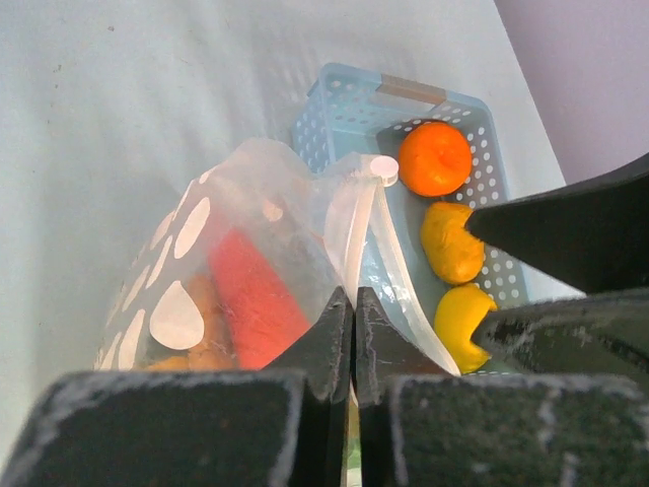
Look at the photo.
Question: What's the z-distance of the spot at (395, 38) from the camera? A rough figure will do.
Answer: 21 inches.

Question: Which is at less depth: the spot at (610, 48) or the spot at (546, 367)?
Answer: The spot at (546, 367).

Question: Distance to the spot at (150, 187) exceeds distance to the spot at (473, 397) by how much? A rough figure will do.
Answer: 13 inches.

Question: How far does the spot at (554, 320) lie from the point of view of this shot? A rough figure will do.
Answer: 5 inches.

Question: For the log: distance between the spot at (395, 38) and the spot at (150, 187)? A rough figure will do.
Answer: 14 inches.

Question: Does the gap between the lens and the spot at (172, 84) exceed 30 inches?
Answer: No.

